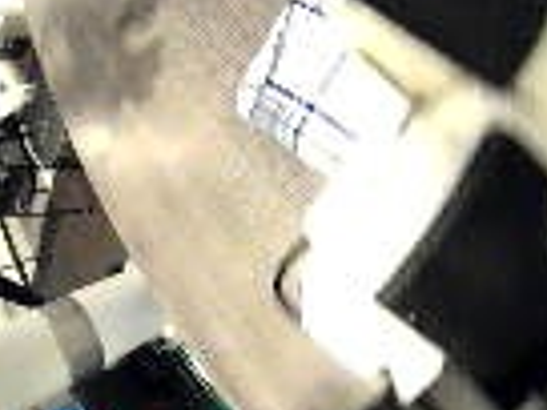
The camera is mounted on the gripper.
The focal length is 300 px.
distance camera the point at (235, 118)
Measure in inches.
Roughly 6.3 in.
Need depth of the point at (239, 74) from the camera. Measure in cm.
Roughly 15.3 cm.
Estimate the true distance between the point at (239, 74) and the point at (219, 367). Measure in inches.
Roughly 8.4 in.
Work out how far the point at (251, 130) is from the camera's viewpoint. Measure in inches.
Roughly 6.2 in.
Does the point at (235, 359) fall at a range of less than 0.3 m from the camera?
Yes.
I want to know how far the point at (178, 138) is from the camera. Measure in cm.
Roughly 18.7 cm.
